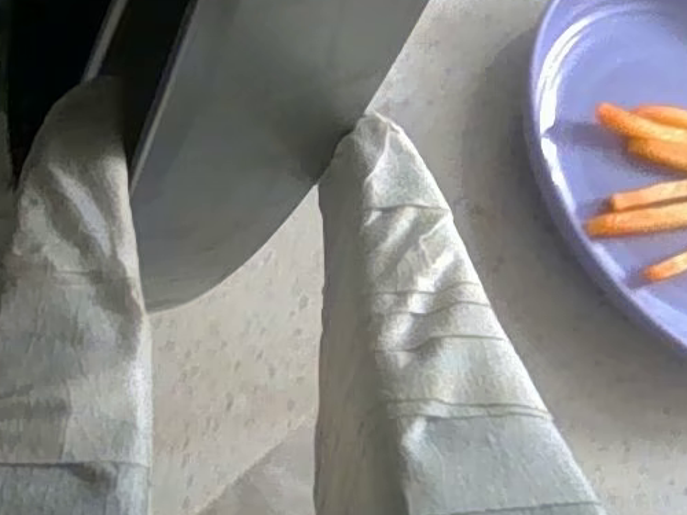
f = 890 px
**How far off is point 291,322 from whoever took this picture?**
approximately 32.4 cm

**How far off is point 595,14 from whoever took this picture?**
approximately 40.9 cm

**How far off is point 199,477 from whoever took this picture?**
approximately 29.4 cm

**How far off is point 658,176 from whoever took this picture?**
approximately 40.2 cm

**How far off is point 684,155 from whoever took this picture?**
approximately 40.1 cm

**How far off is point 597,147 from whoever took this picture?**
approximately 39.5 cm

